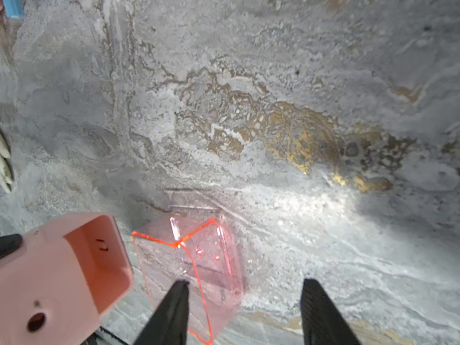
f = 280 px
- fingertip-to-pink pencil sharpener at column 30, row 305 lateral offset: Left: 11 centimetres.
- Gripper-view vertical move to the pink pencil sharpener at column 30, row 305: Down.
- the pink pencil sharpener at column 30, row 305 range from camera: 14 centimetres.
